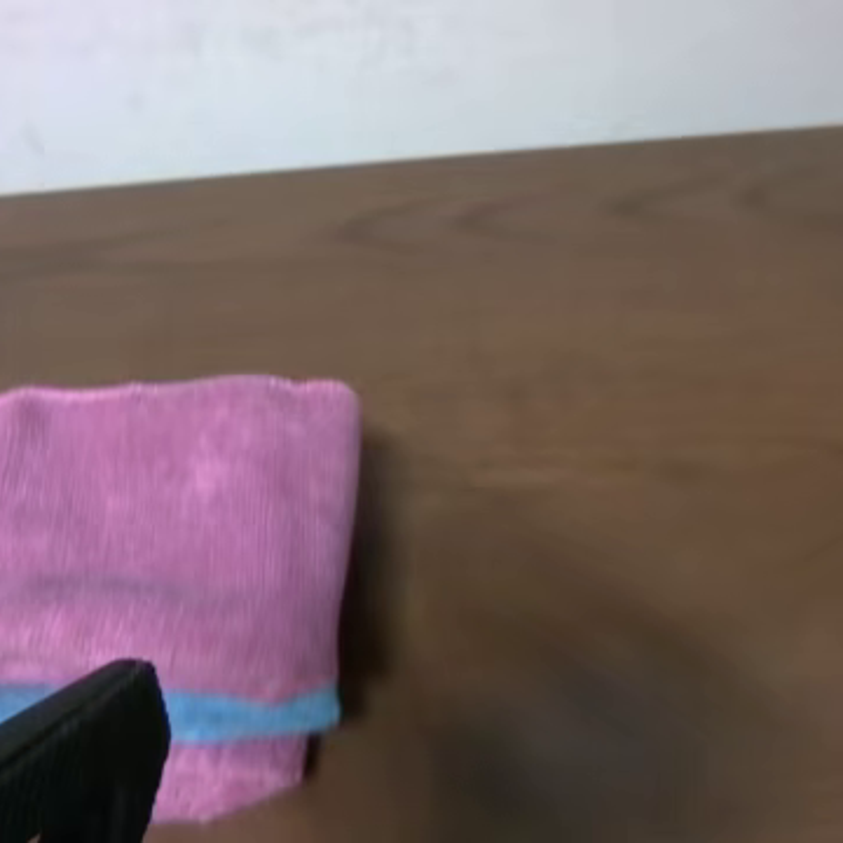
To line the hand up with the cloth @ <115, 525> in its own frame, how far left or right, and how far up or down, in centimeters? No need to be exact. left by 13, down by 7
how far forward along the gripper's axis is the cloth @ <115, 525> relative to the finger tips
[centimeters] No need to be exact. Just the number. 14
